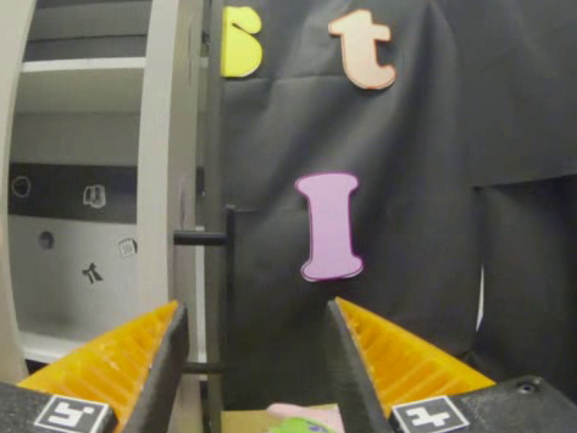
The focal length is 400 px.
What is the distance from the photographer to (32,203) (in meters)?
0.714

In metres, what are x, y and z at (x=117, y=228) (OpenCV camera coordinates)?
(-0.350, 0.038, 0.755)

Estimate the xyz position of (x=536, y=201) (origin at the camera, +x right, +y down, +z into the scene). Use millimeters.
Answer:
(633, -14, 857)

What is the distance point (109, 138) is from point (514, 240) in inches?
40.59

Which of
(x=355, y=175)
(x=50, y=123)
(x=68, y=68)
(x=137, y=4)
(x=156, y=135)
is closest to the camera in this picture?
(x=156, y=135)

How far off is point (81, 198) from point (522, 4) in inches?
47.13

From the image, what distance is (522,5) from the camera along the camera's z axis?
0.737 m

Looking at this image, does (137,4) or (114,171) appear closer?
(137,4)

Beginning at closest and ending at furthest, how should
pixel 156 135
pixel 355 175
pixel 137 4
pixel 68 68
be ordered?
pixel 156 135 < pixel 68 68 < pixel 137 4 < pixel 355 175

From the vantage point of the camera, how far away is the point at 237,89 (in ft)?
3.319

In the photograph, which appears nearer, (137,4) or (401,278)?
(137,4)

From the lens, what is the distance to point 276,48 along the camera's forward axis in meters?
1.025

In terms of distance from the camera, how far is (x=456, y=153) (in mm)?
1067

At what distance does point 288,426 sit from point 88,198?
0.649 m

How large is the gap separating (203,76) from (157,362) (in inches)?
15.47

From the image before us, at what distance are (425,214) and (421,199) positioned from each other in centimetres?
4.9

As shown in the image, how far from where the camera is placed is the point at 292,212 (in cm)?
103.6

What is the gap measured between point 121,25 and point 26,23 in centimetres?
24.6

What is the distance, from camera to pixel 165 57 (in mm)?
187

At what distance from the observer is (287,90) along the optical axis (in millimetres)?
1026

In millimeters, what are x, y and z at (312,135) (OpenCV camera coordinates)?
(68, -245, 1036)

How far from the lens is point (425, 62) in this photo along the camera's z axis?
42.39 inches

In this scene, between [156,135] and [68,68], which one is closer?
[156,135]
